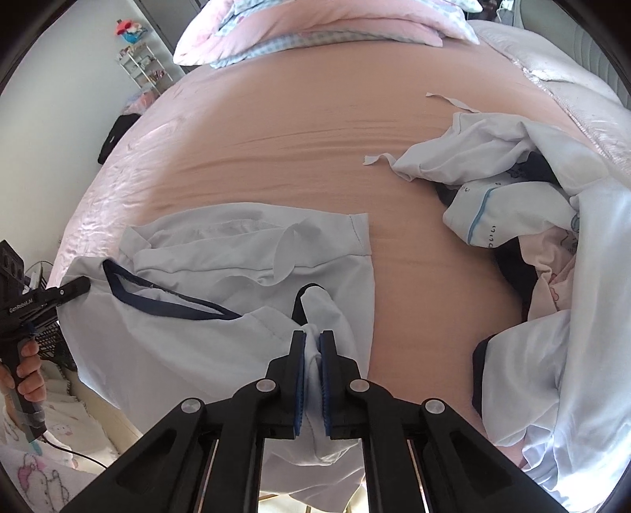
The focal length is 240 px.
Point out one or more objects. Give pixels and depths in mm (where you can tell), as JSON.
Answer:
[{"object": "wire rack", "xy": [142, 67]}, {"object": "shirt", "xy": [178, 347], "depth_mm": 143}]

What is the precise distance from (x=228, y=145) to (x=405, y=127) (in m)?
0.257

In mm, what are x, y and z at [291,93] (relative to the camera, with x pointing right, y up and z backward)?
(-44, 329, -350)

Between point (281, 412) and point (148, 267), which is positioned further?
point (148, 267)

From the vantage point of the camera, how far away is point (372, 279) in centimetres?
16.0

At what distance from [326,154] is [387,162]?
0.070 m

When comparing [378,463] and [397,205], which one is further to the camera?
[397,205]

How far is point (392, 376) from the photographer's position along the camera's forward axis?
0.145m

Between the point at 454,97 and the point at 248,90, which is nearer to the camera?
the point at 454,97

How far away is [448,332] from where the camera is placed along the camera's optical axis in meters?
0.145

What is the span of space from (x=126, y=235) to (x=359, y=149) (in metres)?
0.318

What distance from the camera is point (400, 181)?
0.206 metres

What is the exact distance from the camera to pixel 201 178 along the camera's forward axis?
0.304 meters

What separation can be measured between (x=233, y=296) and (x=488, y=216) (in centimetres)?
20.1

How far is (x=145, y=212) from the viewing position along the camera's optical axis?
1.065ft

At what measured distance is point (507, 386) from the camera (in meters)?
0.093

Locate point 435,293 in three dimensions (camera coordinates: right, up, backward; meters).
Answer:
(0.086, -0.013, -0.158)

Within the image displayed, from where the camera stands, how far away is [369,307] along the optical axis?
0.509 feet
